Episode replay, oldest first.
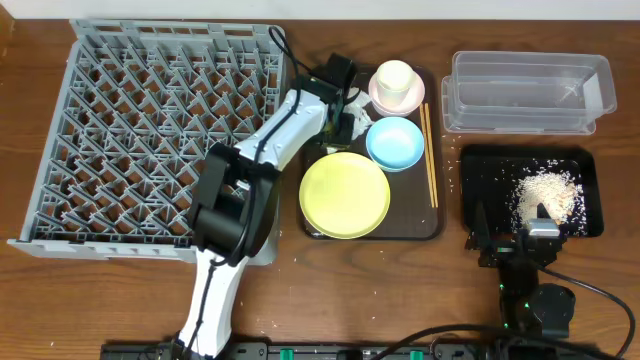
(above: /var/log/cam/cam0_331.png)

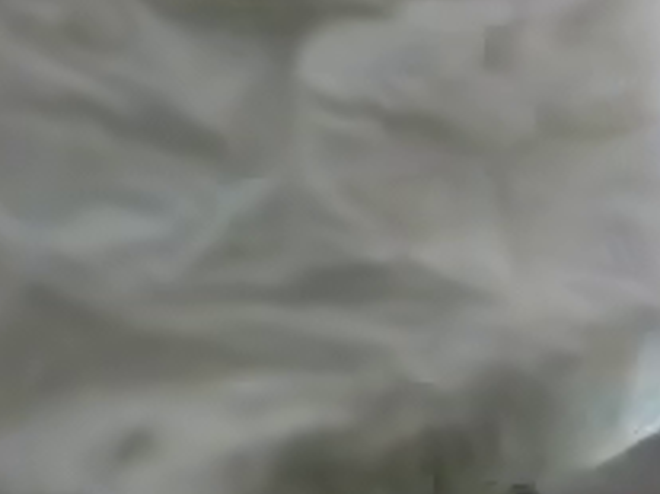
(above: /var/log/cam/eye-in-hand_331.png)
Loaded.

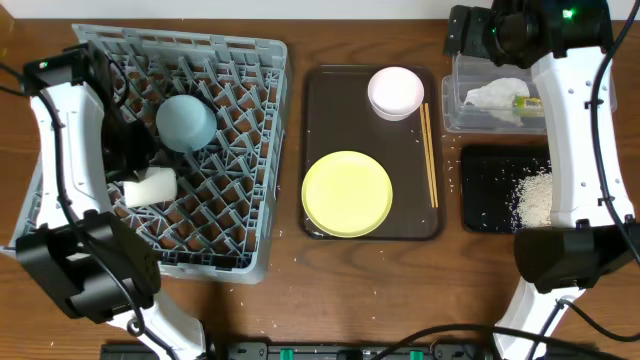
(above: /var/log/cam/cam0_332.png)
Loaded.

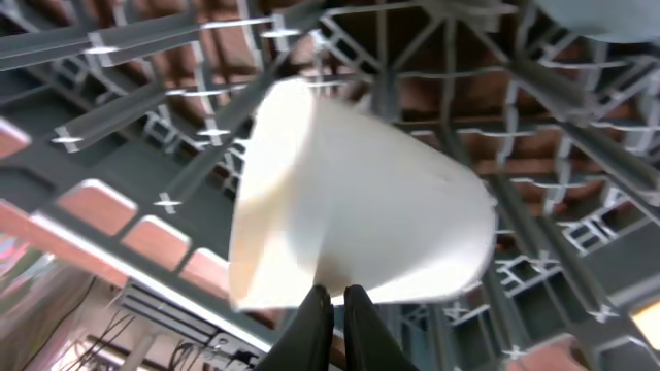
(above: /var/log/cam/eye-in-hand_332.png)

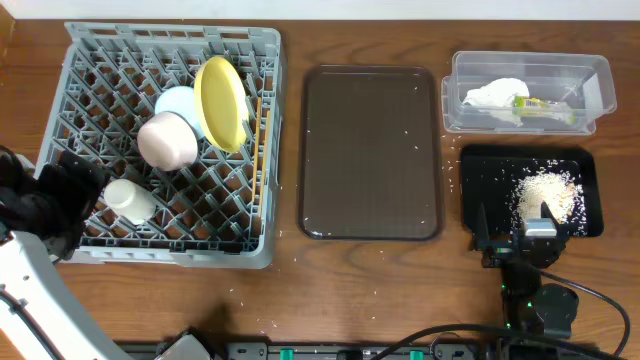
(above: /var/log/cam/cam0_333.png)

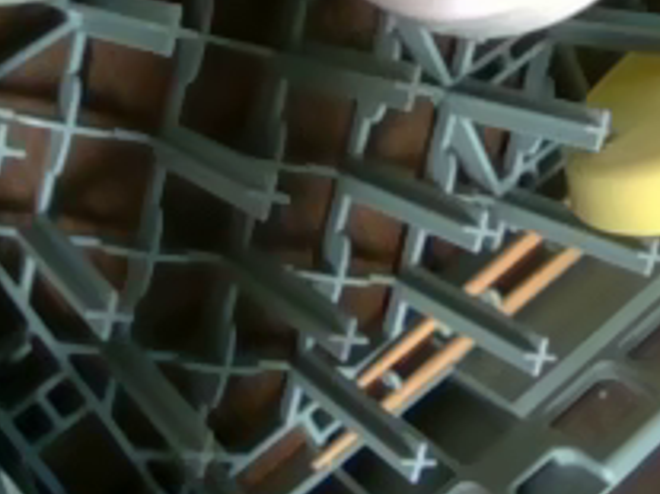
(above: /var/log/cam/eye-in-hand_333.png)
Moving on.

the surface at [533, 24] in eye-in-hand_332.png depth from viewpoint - 18 cm
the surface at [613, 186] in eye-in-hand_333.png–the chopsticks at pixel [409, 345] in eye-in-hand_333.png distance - 12 cm
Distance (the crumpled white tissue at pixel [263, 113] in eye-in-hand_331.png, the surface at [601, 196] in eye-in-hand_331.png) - 3 cm
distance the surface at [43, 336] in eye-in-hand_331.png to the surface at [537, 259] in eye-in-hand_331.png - 4 cm
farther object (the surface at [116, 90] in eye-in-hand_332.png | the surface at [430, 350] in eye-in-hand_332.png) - the surface at [430, 350] in eye-in-hand_332.png
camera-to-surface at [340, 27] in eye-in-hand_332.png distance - 19 cm
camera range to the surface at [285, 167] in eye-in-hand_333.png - 38 cm
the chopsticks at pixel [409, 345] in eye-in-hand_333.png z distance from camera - 42 cm
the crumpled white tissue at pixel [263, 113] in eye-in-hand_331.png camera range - 8 cm
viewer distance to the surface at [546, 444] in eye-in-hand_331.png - 9 cm
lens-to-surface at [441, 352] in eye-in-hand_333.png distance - 43 cm
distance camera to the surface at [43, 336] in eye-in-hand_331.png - 8 cm
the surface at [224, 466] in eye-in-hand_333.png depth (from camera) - 40 cm
